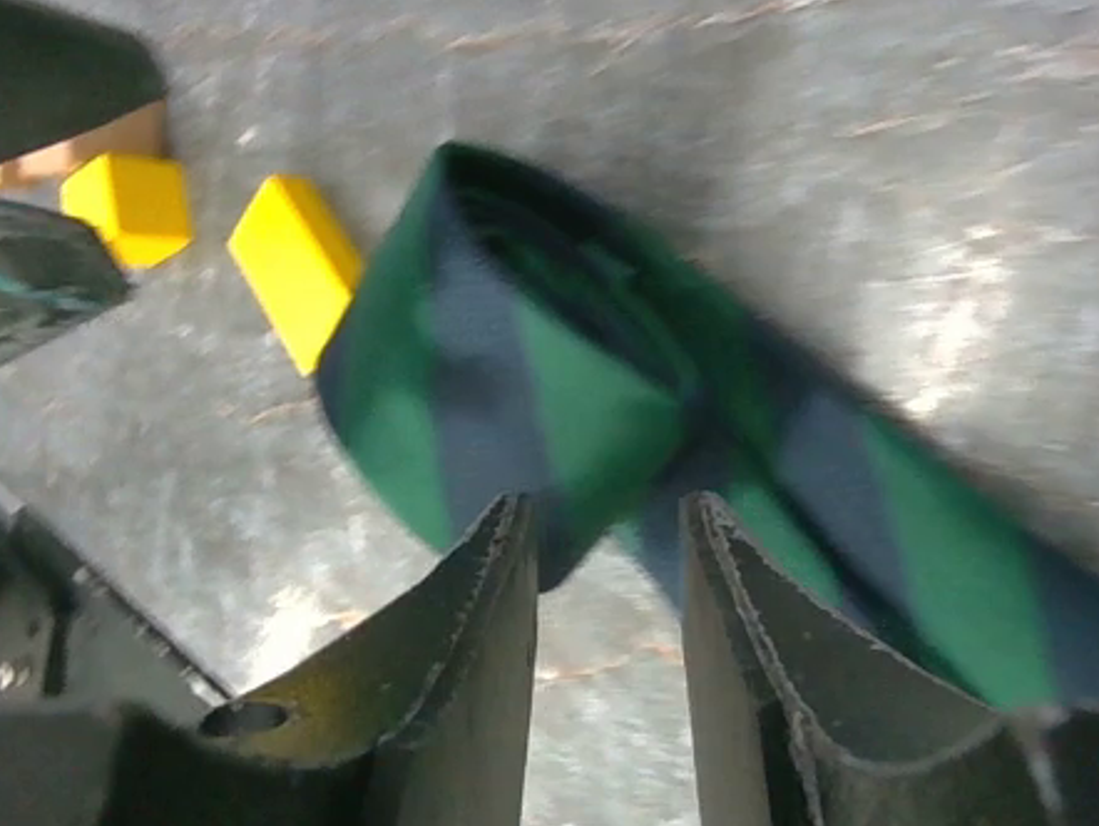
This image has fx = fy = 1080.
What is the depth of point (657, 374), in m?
0.190
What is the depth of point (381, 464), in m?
0.192
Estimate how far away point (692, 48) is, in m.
0.220
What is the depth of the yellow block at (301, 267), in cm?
29.7
